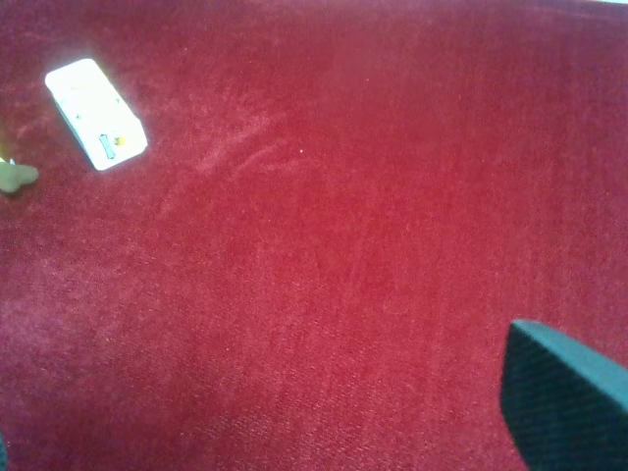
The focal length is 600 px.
Question: From where this photo was taken, how far away is the spot at (449, 93)? Measure in cm. Just the number.
Answer: 47.4

Question: Estimate the distance from the camera to the spot at (252, 441). Measure in cm. Just the number.
Answer: 32.6

Question: how far between the spot at (485, 24) and the spot at (418, 426)
Measure in cm. Just the number.
Answer: 35.9

Question: i need the depth for the spot at (361, 447)
Measure in cm. Just the number.
Answer: 32.3

Question: Which is closer: the spot at (485, 24), the spot at (418, 426)?
Answer: spot at (418, 426)

Question: I'd like the distance from the camera to the spot at (447, 367). Measure in cm. Just the number.
Answer: 34.9

Question: In this picture, how far from the camera is the spot at (94, 233)? Measure in cm. Just the number.
Answer: 40.0

Question: What's the spatial distance between the spot at (449, 93) and the spot at (94, 233)? Measure in cm. Just the number.
Answer: 28.4

